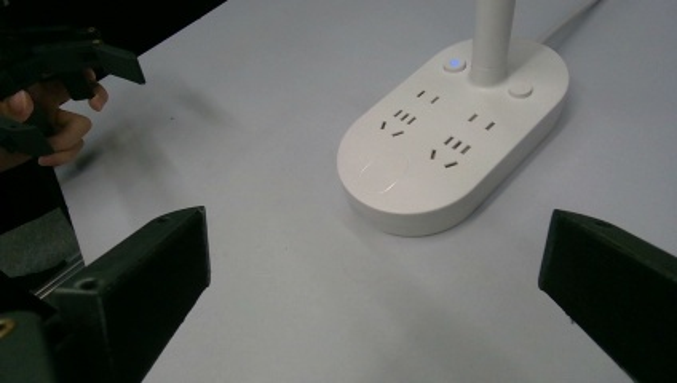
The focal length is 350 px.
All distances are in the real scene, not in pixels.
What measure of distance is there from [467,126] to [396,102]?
5.5 centimetres

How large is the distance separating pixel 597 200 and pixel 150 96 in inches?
17.84

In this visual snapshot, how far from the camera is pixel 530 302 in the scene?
0.604 feet

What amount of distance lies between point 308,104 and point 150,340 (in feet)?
0.927

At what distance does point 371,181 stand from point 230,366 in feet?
0.467

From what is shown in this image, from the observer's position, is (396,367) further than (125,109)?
No

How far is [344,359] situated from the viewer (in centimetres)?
19.4

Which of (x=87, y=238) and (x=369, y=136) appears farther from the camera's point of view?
(x=87, y=238)

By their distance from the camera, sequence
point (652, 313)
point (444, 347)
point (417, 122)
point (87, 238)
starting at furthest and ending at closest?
1. point (87, 238)
2. point (417, 122)
3. point (444, 347)
4. point (652, 313)

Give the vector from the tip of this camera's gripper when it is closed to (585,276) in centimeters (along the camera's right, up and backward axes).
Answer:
(4.7, -1.3, 3.4)

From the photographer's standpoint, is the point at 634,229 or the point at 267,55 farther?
the point at 267,55

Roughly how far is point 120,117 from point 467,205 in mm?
406

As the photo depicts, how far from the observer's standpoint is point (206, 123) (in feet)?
1.167

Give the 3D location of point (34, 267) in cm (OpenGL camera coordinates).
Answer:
(-107.0, -26.9, -121.4)

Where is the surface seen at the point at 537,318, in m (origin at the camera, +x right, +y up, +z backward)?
(0.104, -0.066, -0.179)

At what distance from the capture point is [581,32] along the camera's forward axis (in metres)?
0.284

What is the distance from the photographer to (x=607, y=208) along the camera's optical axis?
200 millimetres

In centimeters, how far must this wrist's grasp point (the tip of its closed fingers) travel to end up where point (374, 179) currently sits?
10.9

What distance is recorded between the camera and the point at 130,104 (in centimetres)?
42.1

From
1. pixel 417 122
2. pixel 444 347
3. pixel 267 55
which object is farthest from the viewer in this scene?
pixel 267 55

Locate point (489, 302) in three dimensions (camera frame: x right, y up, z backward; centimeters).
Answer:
(8.3, -6.1, -19.0)

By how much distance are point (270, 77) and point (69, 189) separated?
0.785 feet

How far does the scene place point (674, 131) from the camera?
21.5cm

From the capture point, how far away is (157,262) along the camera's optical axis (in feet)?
0.233

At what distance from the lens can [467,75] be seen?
24.9cm

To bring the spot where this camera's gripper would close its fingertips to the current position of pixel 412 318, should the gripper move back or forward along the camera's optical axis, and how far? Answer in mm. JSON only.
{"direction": "forward", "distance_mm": 84}

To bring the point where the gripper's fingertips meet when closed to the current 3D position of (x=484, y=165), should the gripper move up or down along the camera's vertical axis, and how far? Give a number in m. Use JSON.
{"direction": "up", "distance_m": 0.022}
